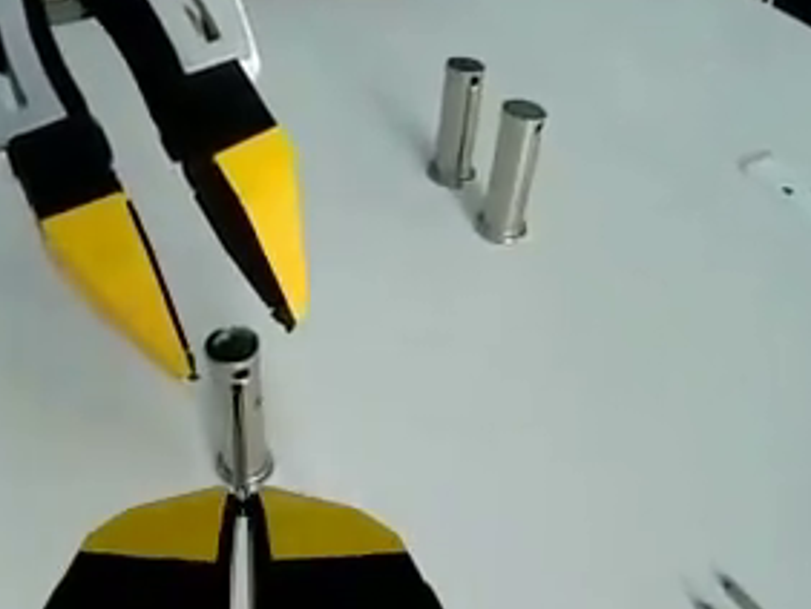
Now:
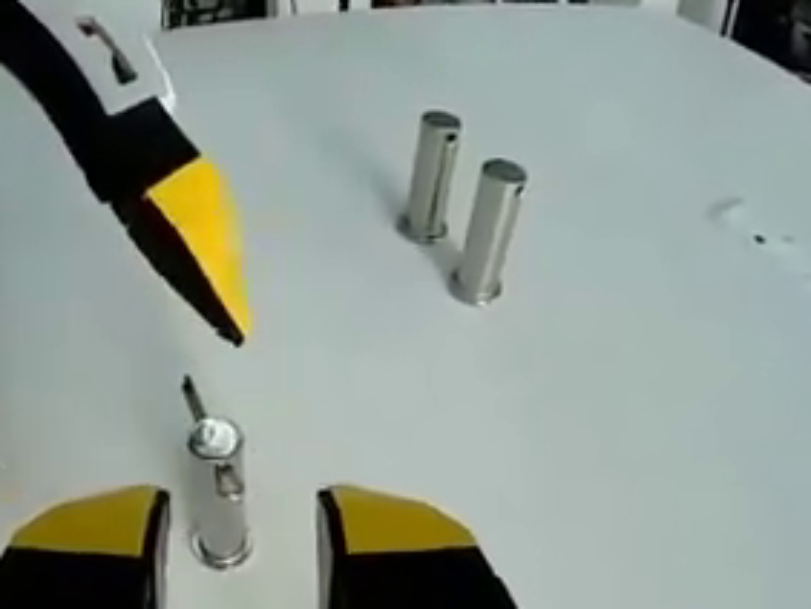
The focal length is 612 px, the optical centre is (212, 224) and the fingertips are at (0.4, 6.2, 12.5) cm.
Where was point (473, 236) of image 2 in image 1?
[496, 177]
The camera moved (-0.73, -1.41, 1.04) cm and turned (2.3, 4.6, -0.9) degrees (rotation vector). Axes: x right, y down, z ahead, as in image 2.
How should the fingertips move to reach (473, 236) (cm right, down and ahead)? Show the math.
Same point in image 1: (496, 177)
Lens distortion: too large to triangulate
Estimated depth ≈ 24.9 cm
Right of the camera ≈ 11.3 cm
Down from the camera ≈ 0.6 cm
From the fingertips = (right, down, depth) - fingertips = (11.3, 0.6, 24.9) - (0.4, 6.2, 12.5) = (10.9, -5.6, 12.4) cm
Would closing now pinch that exact spot? no
